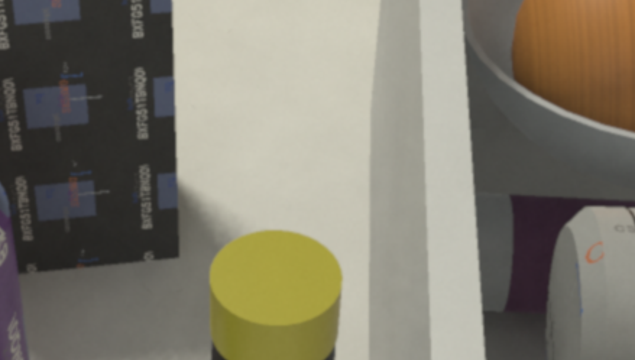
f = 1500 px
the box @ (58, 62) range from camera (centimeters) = 58
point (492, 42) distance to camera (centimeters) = 59
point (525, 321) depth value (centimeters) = 64
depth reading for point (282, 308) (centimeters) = 33
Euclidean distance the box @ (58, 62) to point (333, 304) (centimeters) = 28
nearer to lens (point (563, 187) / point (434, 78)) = point (434, 78)
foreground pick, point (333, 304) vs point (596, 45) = point (333, 304)
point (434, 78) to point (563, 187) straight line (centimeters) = 31
